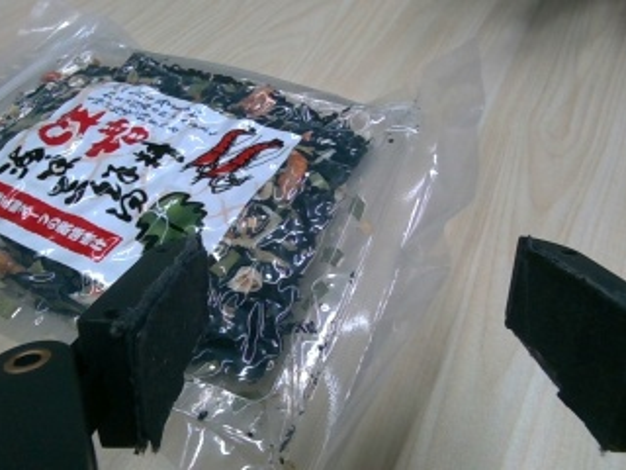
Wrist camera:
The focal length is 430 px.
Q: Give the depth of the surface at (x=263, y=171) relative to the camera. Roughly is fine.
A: 18 centimeters.
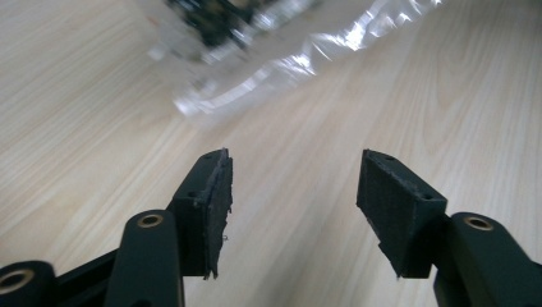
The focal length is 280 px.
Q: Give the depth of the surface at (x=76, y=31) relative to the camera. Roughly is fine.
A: 27 centimeters.
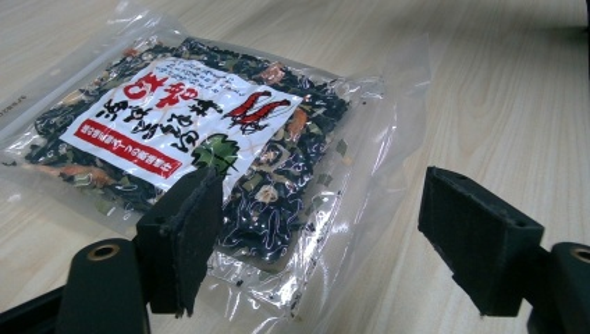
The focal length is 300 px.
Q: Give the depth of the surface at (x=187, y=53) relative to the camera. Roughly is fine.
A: 24 centimeters.
